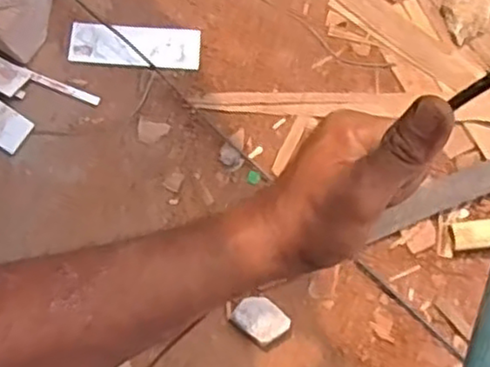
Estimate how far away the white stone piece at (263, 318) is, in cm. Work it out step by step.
Endpoints: (239, 301), (281, 337)
Physical size ≈ 10.8 cm
Apparent size = √((281 − 239)² + (337 − 301)²) = 55 px
Focal length ≈ 680 px
Distance from the camera = focal length × physical size ÷ apparent size = 680 × 10.8 ÷ 55 = 133.5 cm
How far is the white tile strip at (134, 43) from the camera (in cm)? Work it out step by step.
Endpoints: (69, 41), (200, 51)
Physical size ≈ 29.7 cm
Apparent size = √((200 − 69)² + (51 − 41)²) = 131 px
Distance from the camera = focal length × physical size ÷ apparent size = 680 × 29.7 ÷ 131 = 154.2 cm
